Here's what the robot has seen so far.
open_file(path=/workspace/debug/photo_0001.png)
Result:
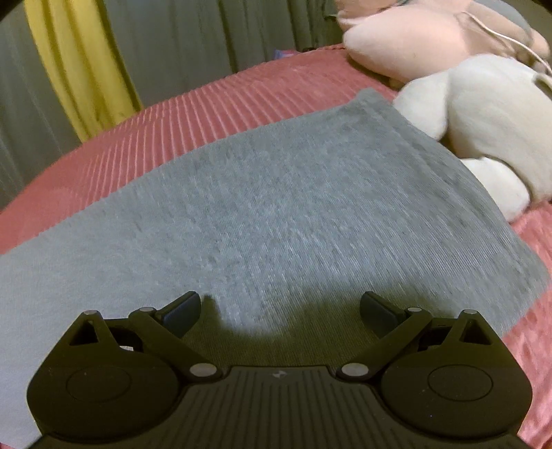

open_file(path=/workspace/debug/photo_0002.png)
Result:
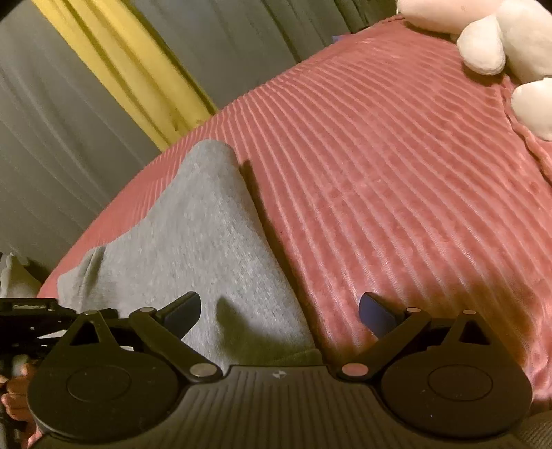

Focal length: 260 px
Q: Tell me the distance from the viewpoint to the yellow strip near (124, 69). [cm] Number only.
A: 73.4
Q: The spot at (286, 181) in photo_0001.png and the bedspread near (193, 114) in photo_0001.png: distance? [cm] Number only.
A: 19.1
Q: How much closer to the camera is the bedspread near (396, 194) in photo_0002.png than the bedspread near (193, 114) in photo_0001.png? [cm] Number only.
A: 12.0
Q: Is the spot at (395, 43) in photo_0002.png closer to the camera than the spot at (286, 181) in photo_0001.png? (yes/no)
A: No.
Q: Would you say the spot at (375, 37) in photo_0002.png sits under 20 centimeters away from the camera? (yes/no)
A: No.
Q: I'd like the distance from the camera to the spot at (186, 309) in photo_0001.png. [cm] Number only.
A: 10.8
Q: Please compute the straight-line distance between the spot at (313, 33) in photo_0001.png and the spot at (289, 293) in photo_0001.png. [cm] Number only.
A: 136.0
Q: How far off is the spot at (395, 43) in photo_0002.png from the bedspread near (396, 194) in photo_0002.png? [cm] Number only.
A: 30.5
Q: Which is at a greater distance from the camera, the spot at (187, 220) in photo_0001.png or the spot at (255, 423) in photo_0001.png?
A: spot at (187, 220) in photo_0001.png
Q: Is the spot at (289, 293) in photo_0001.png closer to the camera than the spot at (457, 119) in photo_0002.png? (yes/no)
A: Yes.
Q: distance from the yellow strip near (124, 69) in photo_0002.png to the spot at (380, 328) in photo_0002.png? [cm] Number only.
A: 117.8
